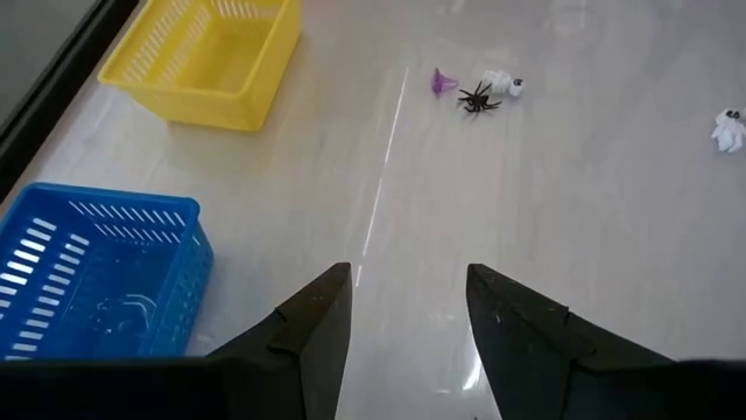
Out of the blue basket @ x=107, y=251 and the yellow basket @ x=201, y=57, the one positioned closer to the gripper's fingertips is the blue basket.
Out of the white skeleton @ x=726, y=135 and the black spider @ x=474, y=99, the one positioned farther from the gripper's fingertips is the white skeleton.
